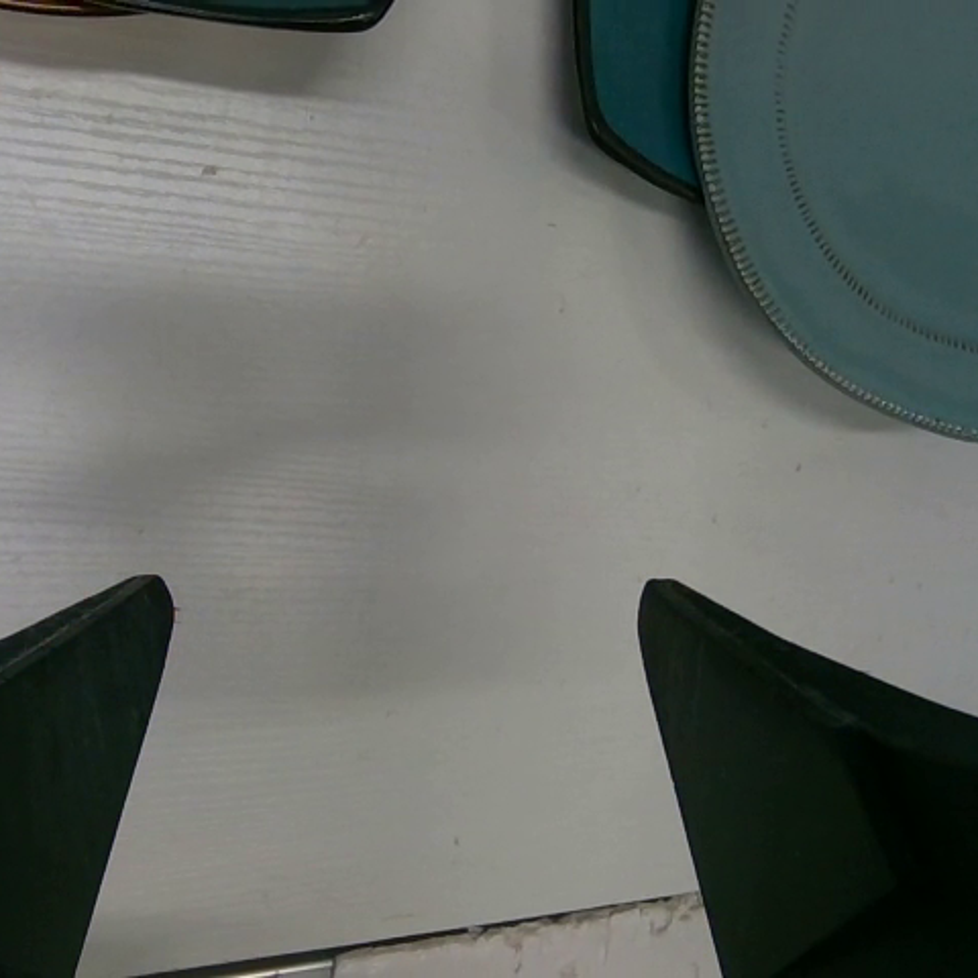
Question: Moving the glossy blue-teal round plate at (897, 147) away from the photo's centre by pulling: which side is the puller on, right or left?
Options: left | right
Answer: right

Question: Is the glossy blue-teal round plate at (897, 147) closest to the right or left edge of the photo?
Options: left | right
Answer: right

